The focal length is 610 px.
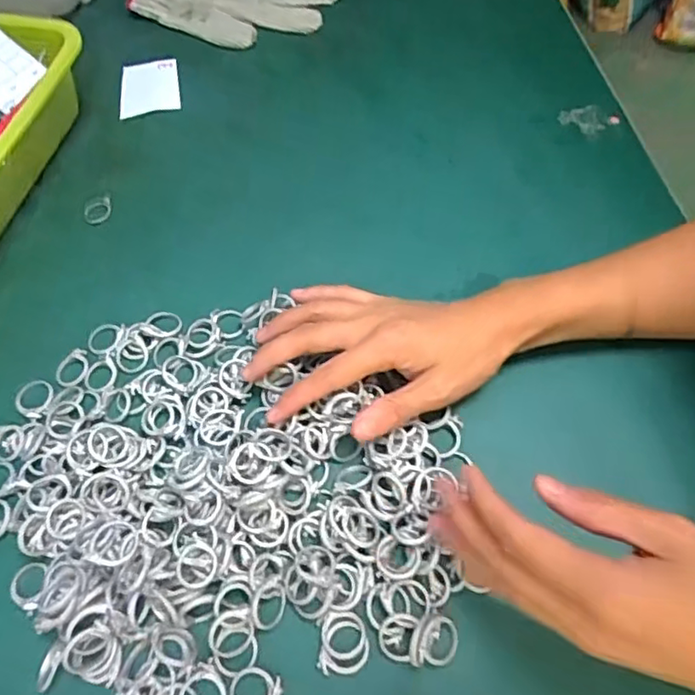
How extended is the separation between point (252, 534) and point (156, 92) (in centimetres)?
40.4

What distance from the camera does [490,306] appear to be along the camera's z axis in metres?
0.350

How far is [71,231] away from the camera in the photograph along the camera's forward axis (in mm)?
456

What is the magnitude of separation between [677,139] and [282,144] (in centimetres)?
157.4

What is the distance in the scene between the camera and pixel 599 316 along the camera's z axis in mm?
353

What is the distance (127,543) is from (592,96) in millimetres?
465

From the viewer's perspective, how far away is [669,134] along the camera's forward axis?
1664 millimetres

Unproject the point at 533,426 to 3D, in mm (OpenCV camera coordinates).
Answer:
(116, 48, 387)

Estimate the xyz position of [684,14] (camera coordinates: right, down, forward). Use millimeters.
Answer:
(870, -859, 1524)

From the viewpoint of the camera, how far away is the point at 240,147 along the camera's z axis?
1.633 ft

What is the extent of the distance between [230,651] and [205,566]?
4.2 centimetres

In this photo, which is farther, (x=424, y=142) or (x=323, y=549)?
(x=424, y=142)

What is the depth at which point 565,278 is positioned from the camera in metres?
0.361

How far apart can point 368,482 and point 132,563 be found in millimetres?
129

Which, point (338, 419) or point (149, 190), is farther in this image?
point (149, 190)

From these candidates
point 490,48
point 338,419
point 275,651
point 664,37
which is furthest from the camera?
point 664,37

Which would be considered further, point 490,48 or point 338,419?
point 490,48

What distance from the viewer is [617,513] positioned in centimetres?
25.9

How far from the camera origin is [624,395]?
376 mm

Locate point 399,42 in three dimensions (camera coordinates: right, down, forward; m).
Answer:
(0.049, -0.288, 0.556)

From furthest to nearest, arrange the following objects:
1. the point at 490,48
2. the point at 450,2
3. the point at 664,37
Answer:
the point at 664,37 > the point at 450,2 > the point at 490,48

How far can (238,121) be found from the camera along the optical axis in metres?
0.511

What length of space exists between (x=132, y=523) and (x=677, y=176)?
5.905 feet
